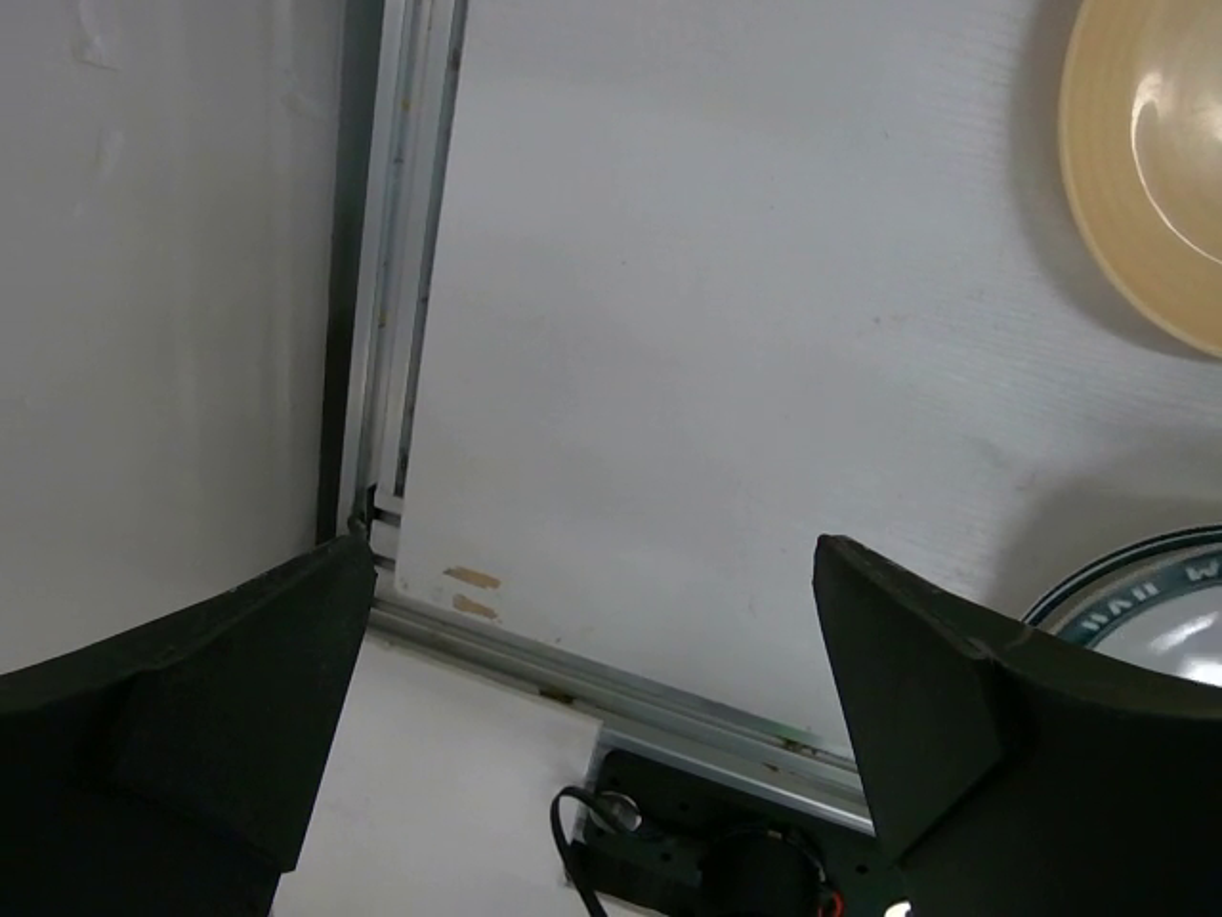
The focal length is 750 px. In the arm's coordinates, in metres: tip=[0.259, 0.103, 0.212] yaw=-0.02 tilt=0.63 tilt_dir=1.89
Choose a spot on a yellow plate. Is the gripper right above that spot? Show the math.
Yellow plate: pixel (1142, 67)
Spot straight below the gripper: (709, 374)
Gap right in the image ≈ 0.149 m
Gap up in the image ≈ 0.115 m
Image right, in the arm's axes = (cos(yaw), sin(yaw)) = (cos(-0.02), sin(-0.02)) = (1.000, -0.020)
Image up, in the arm's axes = (-sin(yaw), cos(yaw)) = (0.020, 1.000)
Move = gap right × image right + gap up × image up = 0.149 × (1.000, -0.020) + 0.115 × (0.020, 1.000) = (0.151, 0.112) m
Goal = tip + move = (0.259, 0.103) + (0.151, 0.112) = (0.410, 0.215) m
Distance to move = √(0.151² + 0.112²) = 0.188 m
Lined up (within 0.02 m)? 0.188 ≥ 0.02, so no
